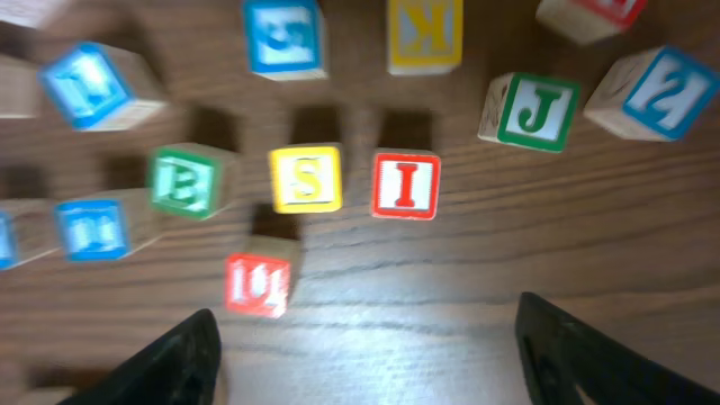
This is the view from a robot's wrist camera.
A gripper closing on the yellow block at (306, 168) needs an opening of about 3cm.
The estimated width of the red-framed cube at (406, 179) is 3cm.
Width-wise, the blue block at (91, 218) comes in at 3cm.
